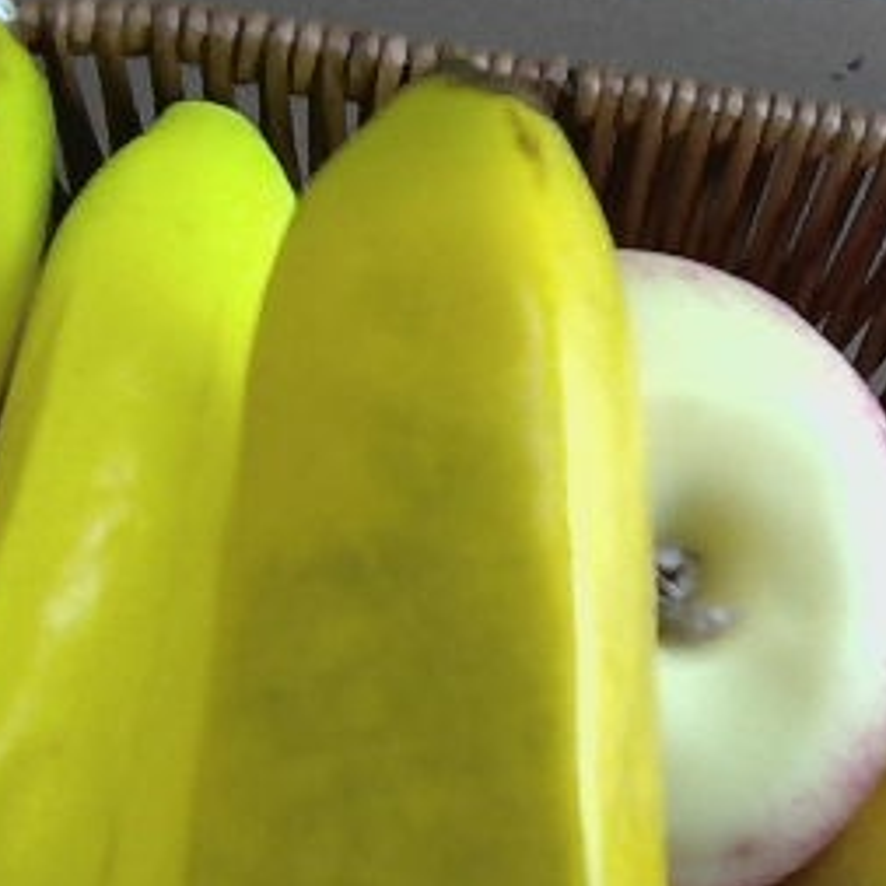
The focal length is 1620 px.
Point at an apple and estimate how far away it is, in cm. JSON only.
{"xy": [789, 502], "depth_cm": 17.1}
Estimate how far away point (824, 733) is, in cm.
17.2
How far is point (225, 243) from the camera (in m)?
0.174
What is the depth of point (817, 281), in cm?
22.5
